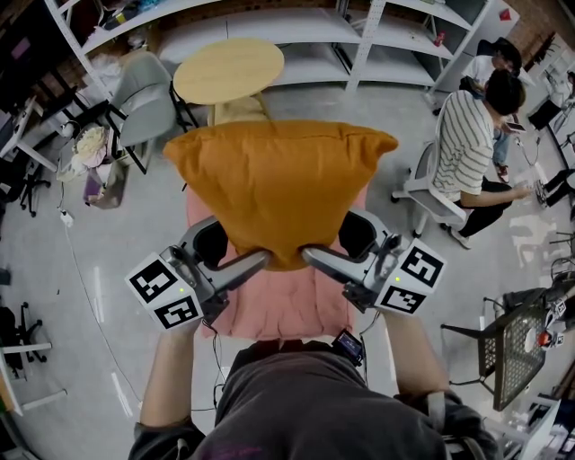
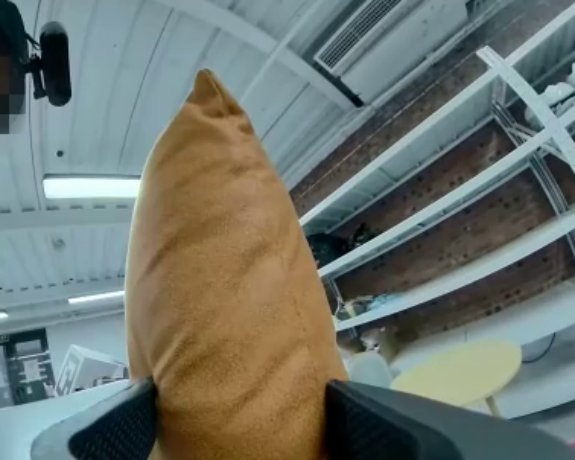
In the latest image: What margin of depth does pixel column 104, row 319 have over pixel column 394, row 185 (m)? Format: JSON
{"value_m": 1.96}
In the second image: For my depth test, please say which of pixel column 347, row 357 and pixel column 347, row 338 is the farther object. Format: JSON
{"value": "pixel column 347, row 338"}
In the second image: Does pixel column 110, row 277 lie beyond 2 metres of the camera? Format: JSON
{"value": true}
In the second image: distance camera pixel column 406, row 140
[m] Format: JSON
{"value_m": 1.36}
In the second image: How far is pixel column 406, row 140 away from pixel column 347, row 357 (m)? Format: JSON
{"value_m": 1.55}
